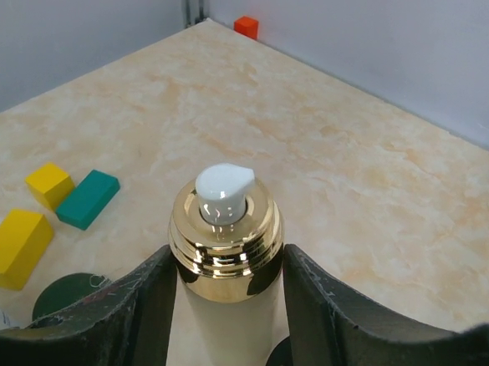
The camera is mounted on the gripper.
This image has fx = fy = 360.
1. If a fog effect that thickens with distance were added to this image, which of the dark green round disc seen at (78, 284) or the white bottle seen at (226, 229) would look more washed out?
The dark green round disc
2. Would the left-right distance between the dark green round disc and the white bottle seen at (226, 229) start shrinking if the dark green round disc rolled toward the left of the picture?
No
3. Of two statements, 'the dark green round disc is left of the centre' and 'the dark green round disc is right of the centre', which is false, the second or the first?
The second
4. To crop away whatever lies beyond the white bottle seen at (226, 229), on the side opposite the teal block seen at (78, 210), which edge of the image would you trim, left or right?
Right
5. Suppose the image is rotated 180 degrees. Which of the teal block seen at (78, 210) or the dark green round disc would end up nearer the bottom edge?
The teal block
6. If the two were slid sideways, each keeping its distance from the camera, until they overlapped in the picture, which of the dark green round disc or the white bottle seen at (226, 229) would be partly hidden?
The dark green round disc
